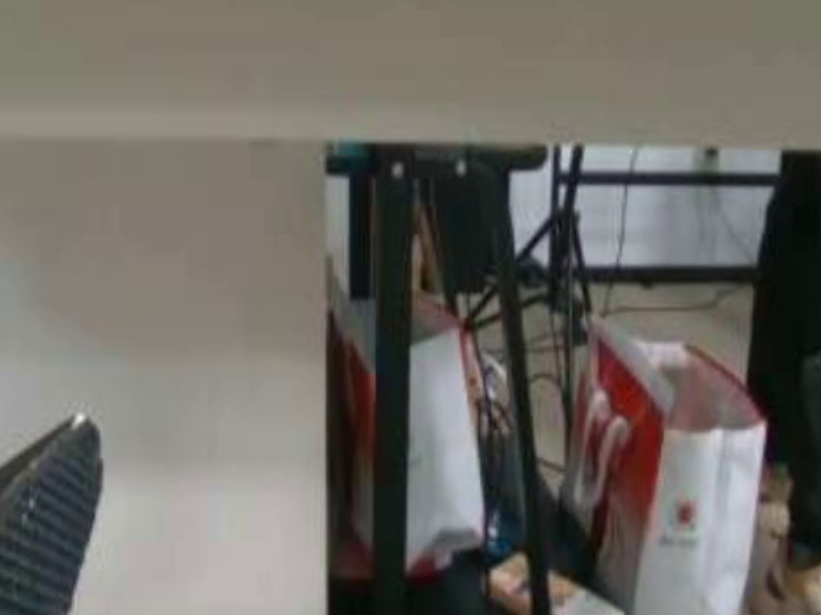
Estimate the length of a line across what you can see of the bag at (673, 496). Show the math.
True size ≈ 30.4 cm
Edges: (565, 480), (755, 509)
Size in pixels = √((755 - 565)² + (509 - 480)²) = 192 px
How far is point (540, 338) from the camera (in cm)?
210.7
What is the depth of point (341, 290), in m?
1.189
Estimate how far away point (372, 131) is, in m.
0.255
